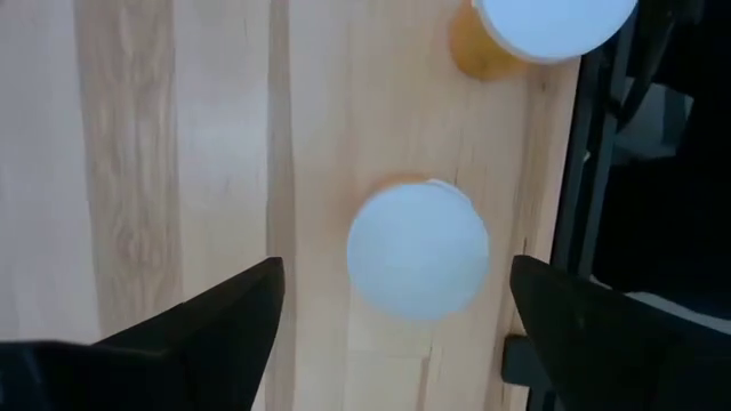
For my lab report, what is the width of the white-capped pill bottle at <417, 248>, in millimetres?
43

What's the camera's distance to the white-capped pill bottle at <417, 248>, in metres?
0.112

